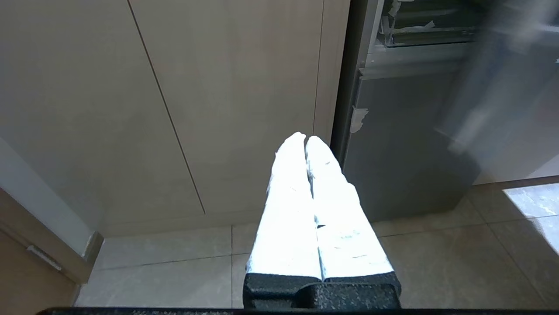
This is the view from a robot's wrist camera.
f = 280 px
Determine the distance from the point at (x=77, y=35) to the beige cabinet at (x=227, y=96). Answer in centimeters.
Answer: 40.1 centimeters
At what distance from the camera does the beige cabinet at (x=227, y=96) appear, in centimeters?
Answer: 88.6 centimeters
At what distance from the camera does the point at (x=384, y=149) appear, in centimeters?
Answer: 101.3 centimeters
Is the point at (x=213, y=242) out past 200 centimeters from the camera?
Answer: no
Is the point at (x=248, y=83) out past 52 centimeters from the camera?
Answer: yes
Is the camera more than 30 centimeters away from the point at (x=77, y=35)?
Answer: yes
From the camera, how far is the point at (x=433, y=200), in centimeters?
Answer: 131.3 centimeters
